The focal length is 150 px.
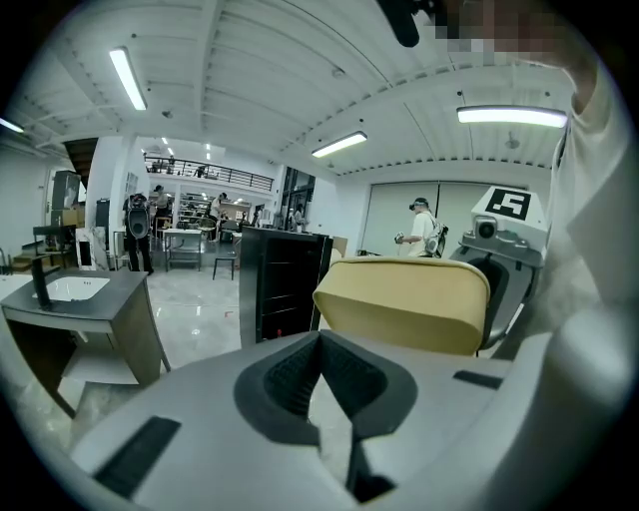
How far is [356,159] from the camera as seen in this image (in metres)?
3.359

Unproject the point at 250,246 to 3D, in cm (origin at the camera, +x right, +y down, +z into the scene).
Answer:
(-35.7, -5.1, 73.9)

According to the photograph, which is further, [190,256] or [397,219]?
[397,219]

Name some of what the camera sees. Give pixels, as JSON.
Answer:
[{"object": "container", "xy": [404, 304]}, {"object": "grey sink counter", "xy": [80, 299]}]

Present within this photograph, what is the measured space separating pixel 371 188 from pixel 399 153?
1.397 m

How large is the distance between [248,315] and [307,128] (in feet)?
10.498

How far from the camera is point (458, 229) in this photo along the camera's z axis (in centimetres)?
246.5

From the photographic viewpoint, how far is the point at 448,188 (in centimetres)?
253.8

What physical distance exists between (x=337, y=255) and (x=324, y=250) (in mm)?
3397

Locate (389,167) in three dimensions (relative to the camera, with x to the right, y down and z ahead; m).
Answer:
(1.826, -2.299, 3.373)

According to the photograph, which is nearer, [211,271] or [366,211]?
[211,271]

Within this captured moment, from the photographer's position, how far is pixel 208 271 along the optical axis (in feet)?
9.091

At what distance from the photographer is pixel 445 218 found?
2655 millimetres

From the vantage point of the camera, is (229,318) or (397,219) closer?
(229,318)

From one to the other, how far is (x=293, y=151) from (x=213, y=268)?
3443mm

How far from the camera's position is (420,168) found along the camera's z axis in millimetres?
2800

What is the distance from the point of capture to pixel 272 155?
3366 millimetres

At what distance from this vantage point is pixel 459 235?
2.455 m
